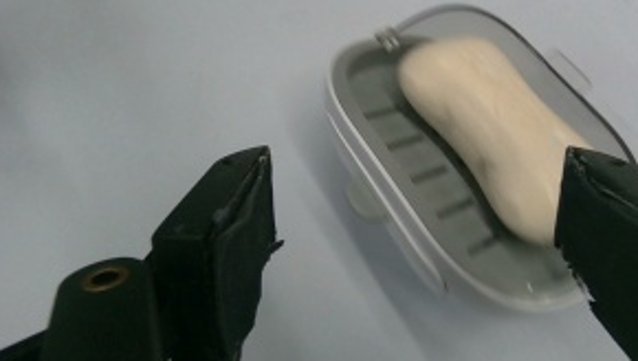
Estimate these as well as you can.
1. what depth is the soap at (x=487, y=137) at
A) 0.166 meters B) 0.238 meters
A
2. How far does pixel (x=287, y=62) lie from the point of view of this shot?
A) 0.062 meters B) 0.263 meters C) 0.128 meters
B
3. Estimate the camera's range to pixel (x=513, y=144).
A) 0.161 meters B) 0.096 meters C) 0.271 meters D) 0.057 meters
A
